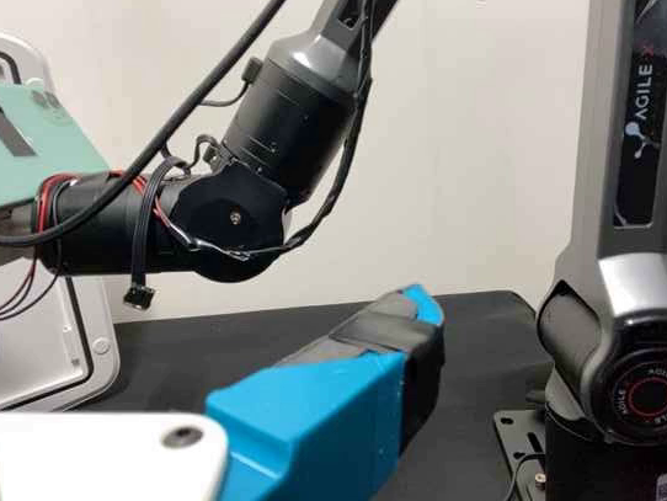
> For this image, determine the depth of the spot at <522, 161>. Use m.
0.717 metres
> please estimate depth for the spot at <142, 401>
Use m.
0.579 metres
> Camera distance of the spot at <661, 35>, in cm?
24.4 centimetres
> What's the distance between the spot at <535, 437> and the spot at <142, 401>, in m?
0.385 metres
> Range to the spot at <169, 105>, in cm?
68.0 centimetres
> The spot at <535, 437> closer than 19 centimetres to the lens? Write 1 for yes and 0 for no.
0
